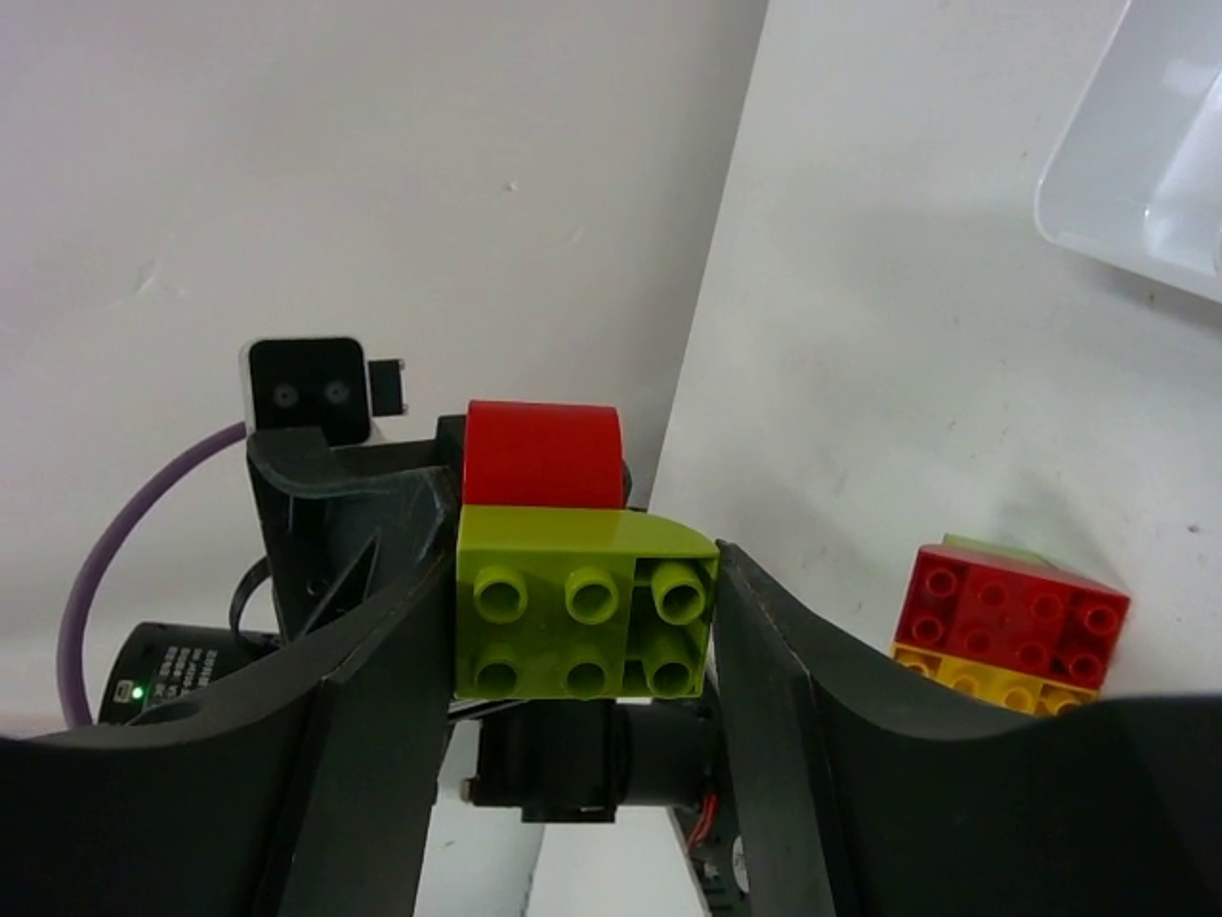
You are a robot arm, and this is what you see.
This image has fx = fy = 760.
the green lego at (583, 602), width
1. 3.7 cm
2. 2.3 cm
1

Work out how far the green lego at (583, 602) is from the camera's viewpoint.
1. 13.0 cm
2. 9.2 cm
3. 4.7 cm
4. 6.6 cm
1

